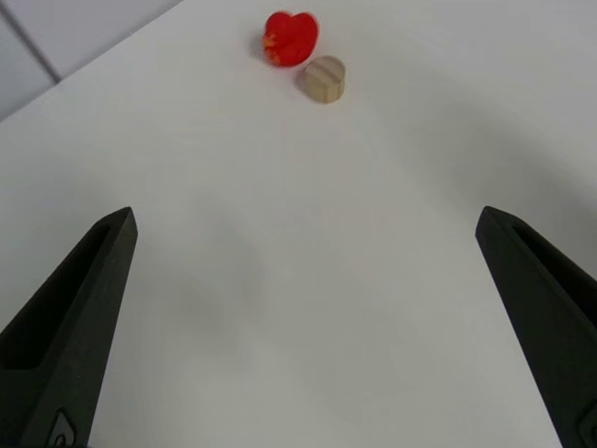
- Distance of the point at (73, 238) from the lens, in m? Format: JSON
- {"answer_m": 0.360}
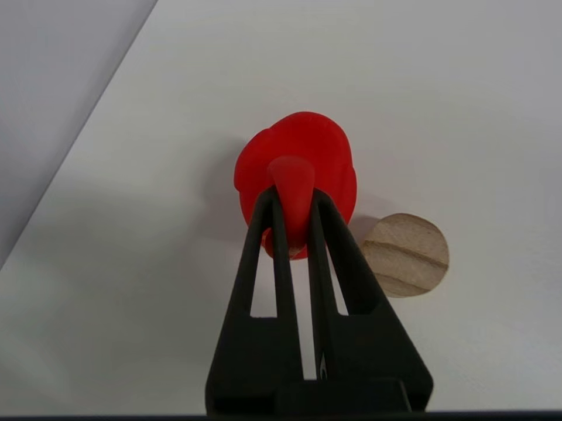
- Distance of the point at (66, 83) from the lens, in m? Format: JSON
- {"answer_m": 0.199}
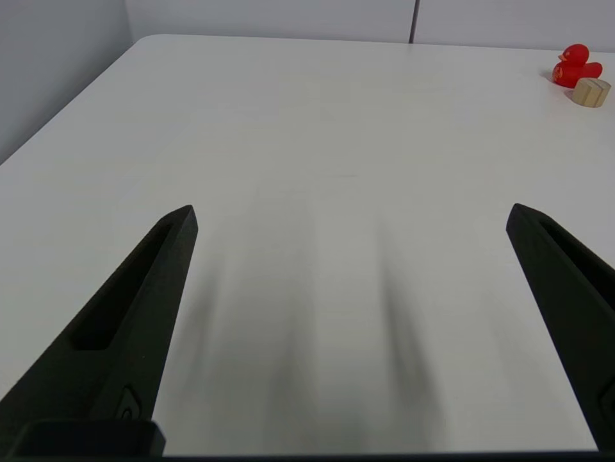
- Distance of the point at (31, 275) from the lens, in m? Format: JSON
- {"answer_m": 0.249}
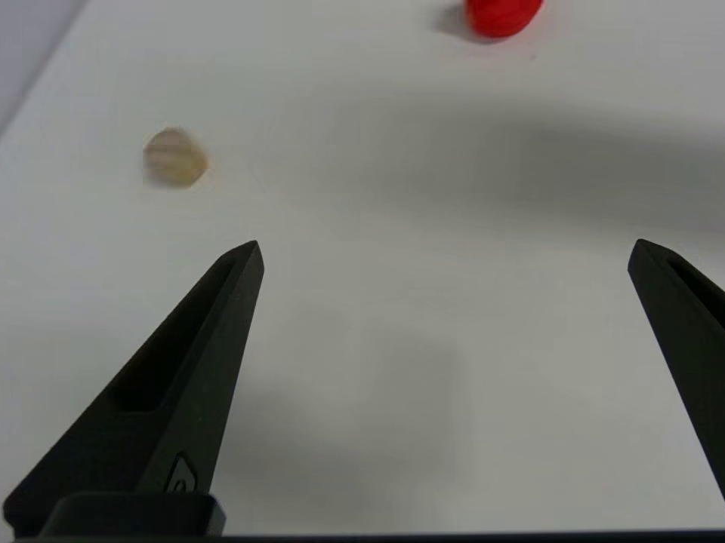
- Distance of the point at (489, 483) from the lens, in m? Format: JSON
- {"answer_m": 0.220}
